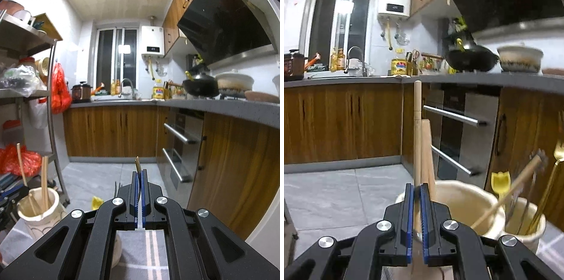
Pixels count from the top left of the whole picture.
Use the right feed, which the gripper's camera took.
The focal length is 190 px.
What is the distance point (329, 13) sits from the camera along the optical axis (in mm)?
1585

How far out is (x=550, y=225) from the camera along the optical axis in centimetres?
26.8

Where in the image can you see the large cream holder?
(447,203)

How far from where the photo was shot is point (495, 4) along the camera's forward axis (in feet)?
3.105

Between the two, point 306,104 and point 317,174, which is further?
point 317,174

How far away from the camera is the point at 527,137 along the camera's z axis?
51.6 centimetres

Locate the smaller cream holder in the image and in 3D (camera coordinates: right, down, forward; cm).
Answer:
(525, 218), at (12.4, 9.3, 18.5)

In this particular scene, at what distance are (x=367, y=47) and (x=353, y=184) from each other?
1.485 meters

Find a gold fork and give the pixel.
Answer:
(556, 164)

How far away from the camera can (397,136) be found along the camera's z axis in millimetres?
1639

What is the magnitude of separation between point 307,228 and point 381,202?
0.516 meters

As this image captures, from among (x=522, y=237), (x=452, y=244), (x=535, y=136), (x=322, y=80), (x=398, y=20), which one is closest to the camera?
(x=452, y=244)

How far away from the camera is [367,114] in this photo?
4.820 feet

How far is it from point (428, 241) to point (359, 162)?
5.224 feet

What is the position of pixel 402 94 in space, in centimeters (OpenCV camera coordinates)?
(-18.0, -38.5, 154.3)

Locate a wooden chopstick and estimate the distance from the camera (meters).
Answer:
[417,128], 0.161 meters

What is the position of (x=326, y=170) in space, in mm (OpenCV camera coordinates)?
(-849, 258, 1435)

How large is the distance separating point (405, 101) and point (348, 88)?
476mm

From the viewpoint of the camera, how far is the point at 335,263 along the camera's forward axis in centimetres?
5.7

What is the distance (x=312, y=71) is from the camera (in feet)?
5.357

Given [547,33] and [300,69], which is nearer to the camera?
[547,33]
